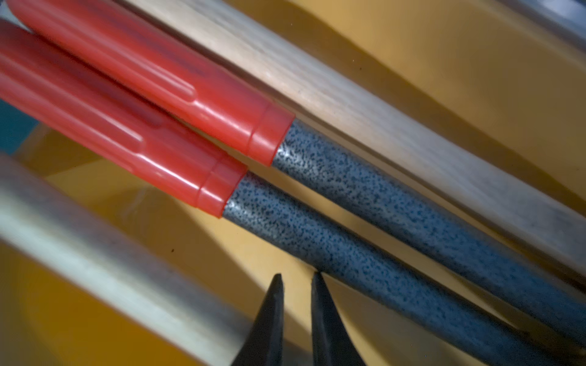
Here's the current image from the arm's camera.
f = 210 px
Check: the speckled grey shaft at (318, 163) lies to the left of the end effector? No.
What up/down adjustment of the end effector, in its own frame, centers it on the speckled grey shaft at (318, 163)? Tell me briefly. You'd move 5.4 cm up.
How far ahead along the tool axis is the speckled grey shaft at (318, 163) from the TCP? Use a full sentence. Depth-wise, along the approach, the speckled grey shaft at (318, 163) lies in front of the fingers by 1.9 cm.
